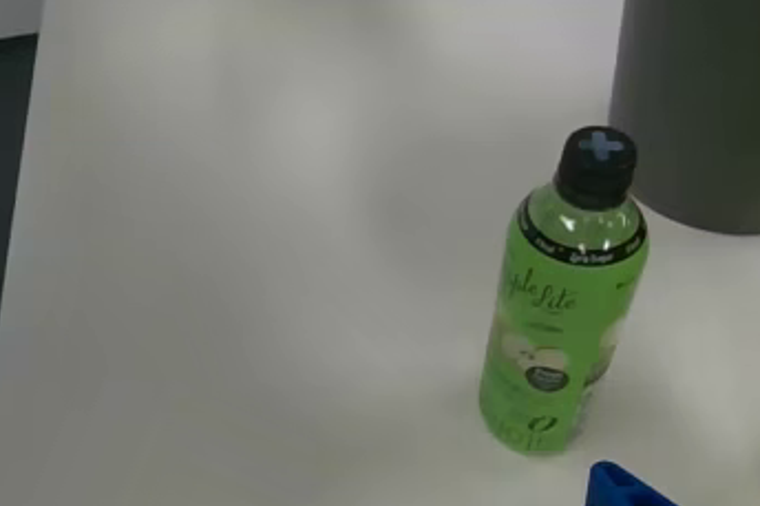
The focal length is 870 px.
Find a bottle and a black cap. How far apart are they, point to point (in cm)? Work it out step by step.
Bottle: pixel (568, 270), depth ≈ 37.9 cm
Black cap: pixel (590, 166), depth ≈ 35.6 cm
Difference in the image plane ≈ 4.3 cm
Depth difference = 37.9 - 35.6 = 2.3 cm
Straight-line distance = √(difference in the image plane² + depth difference²) = √(4.3² + 2.3²) = 4.9 cm
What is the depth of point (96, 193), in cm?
66.0
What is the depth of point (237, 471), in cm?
49.9
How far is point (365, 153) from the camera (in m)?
0.678
